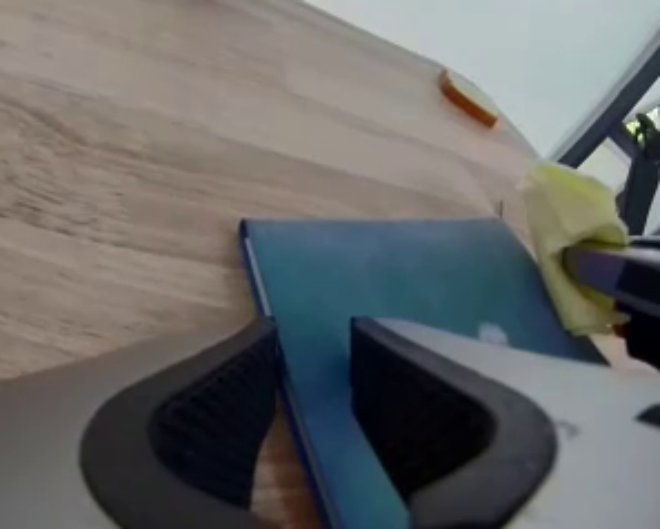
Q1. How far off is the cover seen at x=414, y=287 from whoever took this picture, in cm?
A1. 15.9 cm

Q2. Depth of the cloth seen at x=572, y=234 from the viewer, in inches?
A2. 7.2 in

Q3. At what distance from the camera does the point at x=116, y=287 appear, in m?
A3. 0.103 m

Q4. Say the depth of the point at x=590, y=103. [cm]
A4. 116.6 cm

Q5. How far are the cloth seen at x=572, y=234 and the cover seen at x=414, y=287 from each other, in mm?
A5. 113 mm

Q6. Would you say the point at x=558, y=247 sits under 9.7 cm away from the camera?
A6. Nope

